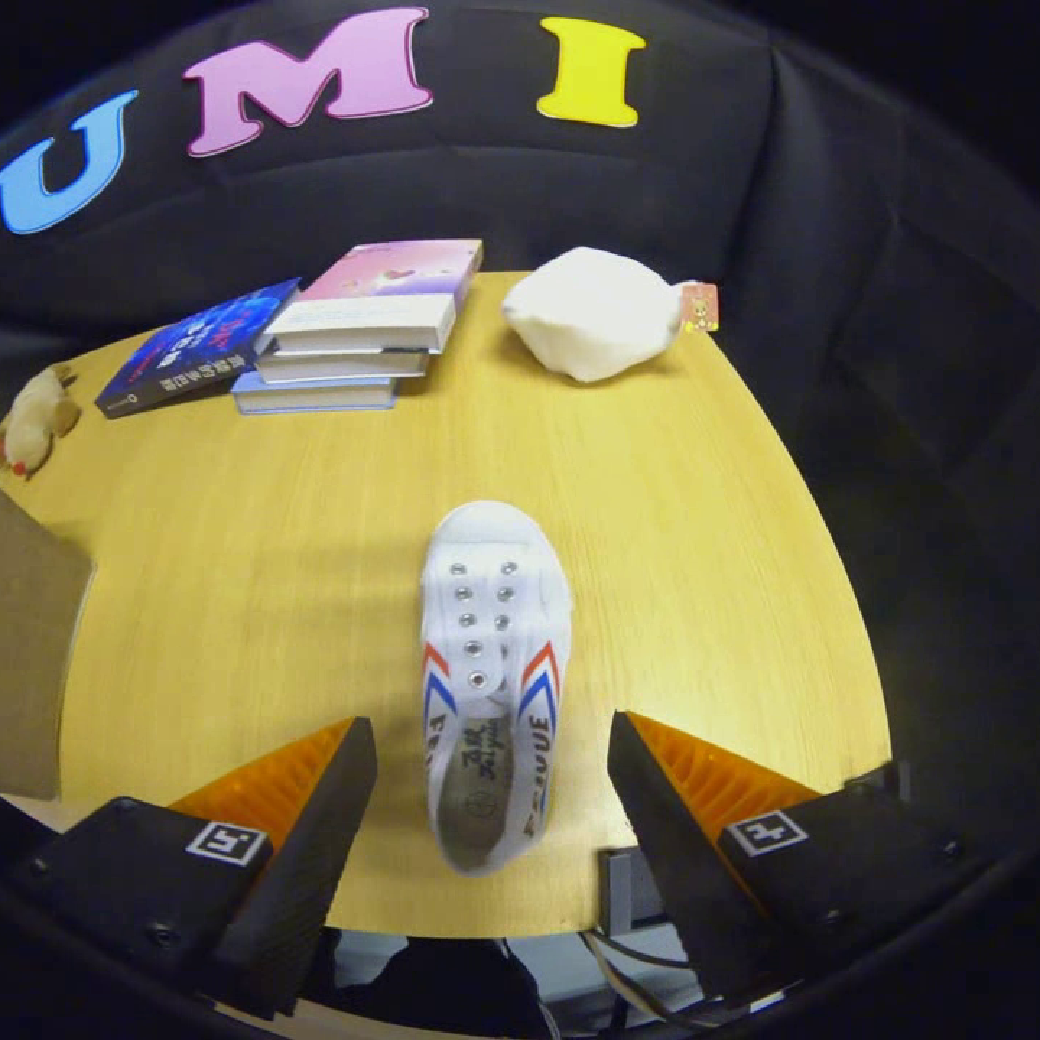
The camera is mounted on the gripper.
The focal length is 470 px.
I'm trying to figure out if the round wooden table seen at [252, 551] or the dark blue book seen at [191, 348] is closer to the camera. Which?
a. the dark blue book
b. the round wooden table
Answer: b
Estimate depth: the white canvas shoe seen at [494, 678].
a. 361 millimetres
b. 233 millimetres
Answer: b
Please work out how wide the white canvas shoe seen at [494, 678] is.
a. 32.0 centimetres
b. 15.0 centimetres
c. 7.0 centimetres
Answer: c
